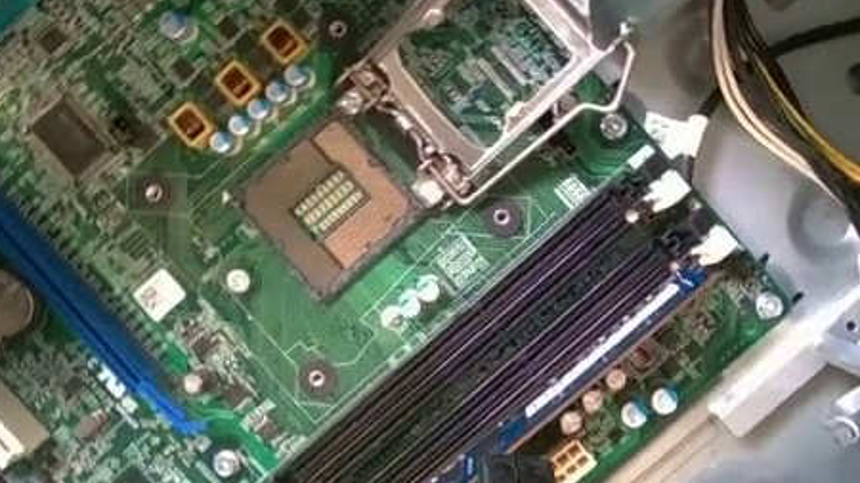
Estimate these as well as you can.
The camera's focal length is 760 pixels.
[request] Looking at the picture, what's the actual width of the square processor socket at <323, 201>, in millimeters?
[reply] That'd be about 39 millimeters.
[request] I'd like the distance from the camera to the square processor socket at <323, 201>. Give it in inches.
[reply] Maybe 8.9 inches.
